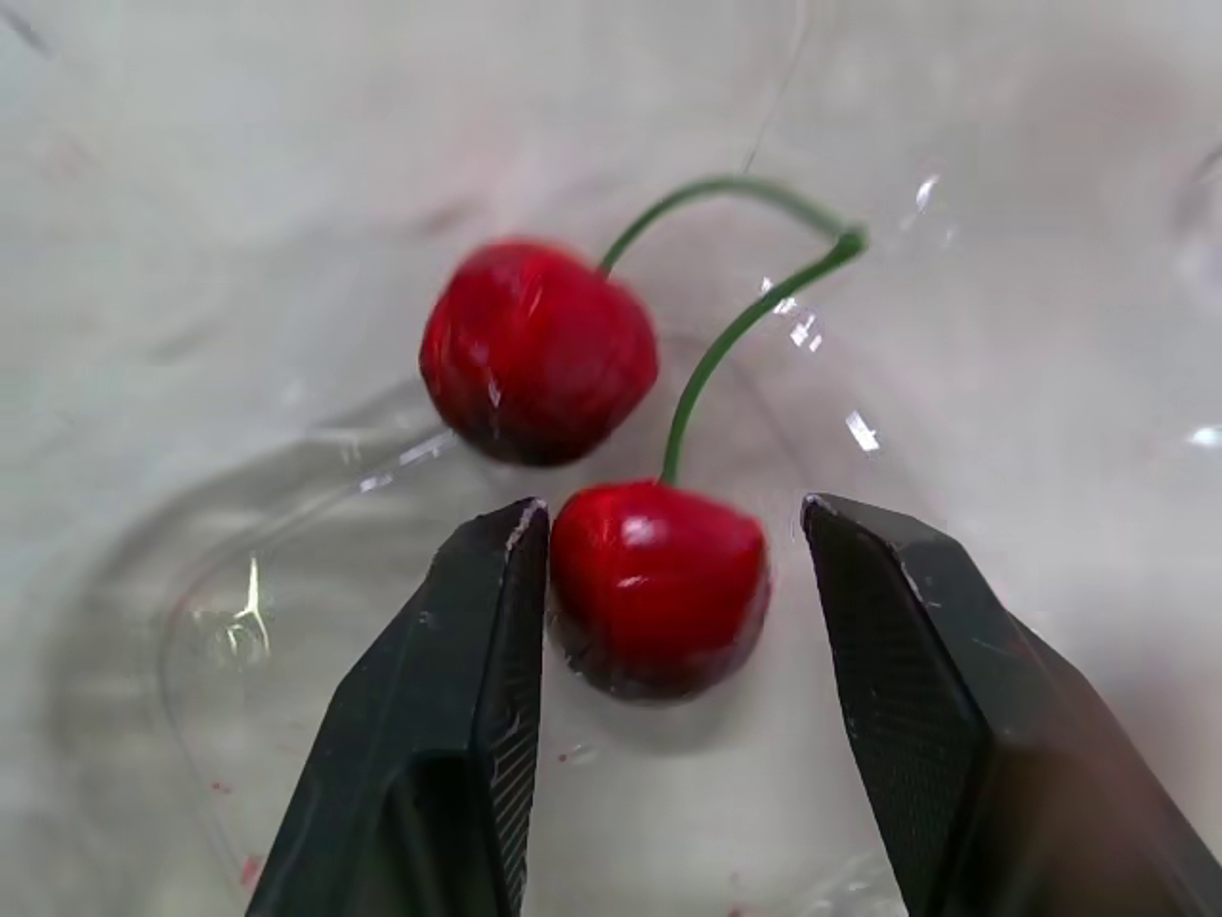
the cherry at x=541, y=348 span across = 2.9 centimetres
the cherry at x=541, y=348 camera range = 9.4 centimetres
